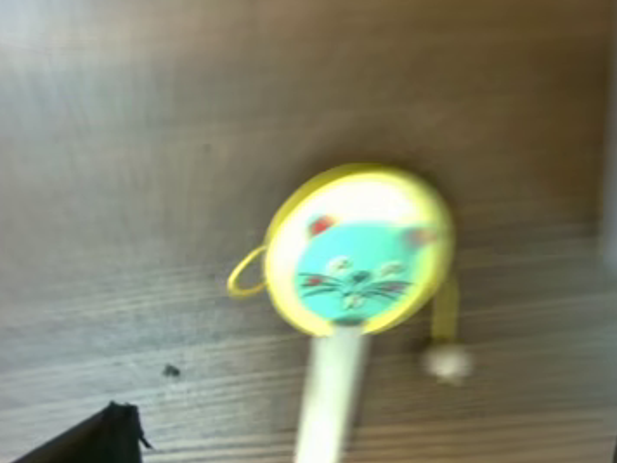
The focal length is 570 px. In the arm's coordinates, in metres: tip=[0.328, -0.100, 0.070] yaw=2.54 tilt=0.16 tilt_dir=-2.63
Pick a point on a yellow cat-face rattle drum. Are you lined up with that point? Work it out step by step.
Yellow cat-face rattle drum: pixel (359, 236)
Where the gripper would land: (363, 288)
Gap right in the picture ≈ -0.001 m
Gap up in the picture ≈ 0.015 m
Picture right, in the arm's axes = (cos(yaw), sin(yaw)) = (cos(2.54), sin(2.54)) = (-0.824, 0.566)
Picture up, in the arm's axes = (-sin(yaw), cos(yaw)) = (-0.566, -0.824)
Move = gap right × picture right + gap up × picture up = -0.001 × (-0.824, 0.566) + 0.015 × (-0.566, -0.824) = (-0.008, -0.013) m
Goal = tip + move = (0.328, -0.100) + (-0.008, -0.013) = (0.320, -0.113) m
Distance to move = √((-0.008)² + (-0.013)²) = 0.015 m
Lined up (within 0.02 m)? 0.015 < 0.02, so yes
